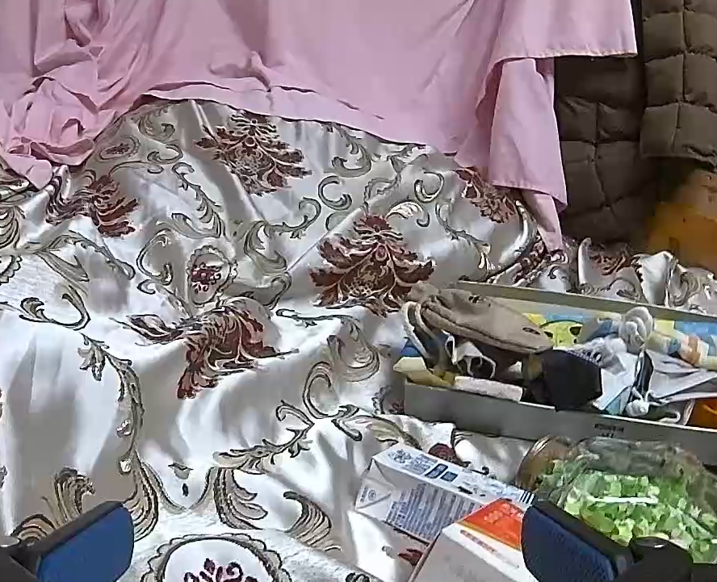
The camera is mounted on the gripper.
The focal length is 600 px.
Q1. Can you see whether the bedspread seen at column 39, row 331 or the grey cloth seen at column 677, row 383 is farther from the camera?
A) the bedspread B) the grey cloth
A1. B) the grey cloth

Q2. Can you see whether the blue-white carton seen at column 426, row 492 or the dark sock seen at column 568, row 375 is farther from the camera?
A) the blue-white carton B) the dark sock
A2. B) the dark sock

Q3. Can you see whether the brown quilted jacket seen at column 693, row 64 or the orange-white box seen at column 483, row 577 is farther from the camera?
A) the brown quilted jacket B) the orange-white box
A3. A) the brown quilted jacket

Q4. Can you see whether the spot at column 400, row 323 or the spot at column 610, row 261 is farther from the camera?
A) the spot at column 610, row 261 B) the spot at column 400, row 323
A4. A) the spot at column 610, row 261

